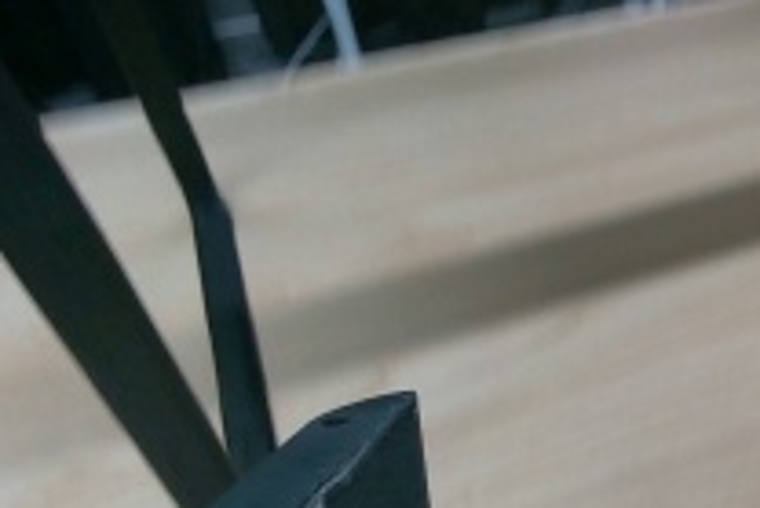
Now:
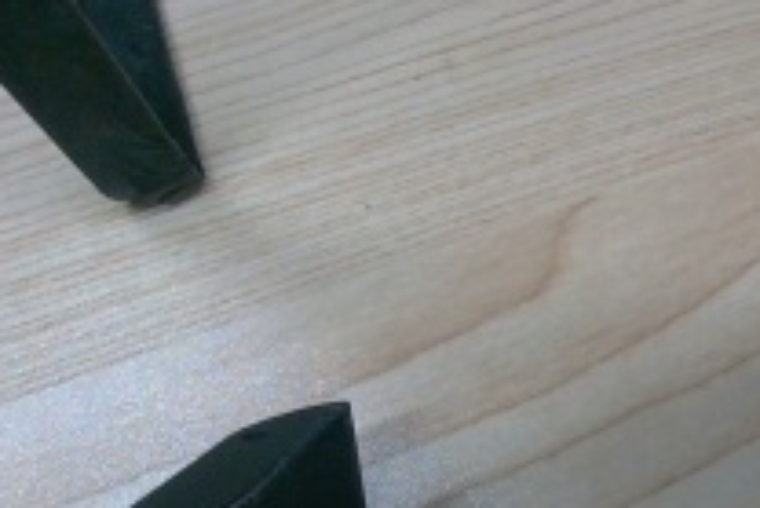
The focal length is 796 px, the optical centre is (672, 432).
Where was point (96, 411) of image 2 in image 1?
out of view
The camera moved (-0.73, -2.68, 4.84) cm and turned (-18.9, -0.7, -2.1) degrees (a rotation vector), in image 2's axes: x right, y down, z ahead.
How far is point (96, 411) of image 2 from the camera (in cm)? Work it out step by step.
In image 1: out of view, so can't triangulate
Estimated depth ≈ 14.9 cm
